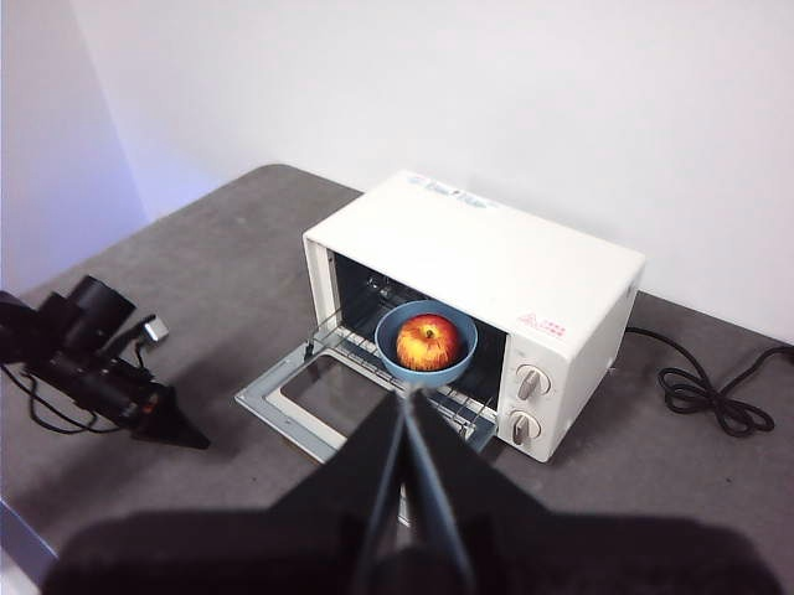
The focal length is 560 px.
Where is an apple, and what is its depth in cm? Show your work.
Position in the image: (428, 341)
Endpoints: (396, 342), (459, 342)
Apparent size = 459 - 396 = 63 px
Actual size ≈ 7.2 cm
Depth = focal length × actual size / apparent size = 560 × 7.2 / 63 = 64.0 cm
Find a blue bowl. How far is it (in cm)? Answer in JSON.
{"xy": [390, 325], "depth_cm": 67.3}
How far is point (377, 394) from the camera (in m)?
0.758
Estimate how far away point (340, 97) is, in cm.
104.9
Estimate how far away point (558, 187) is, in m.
0.901
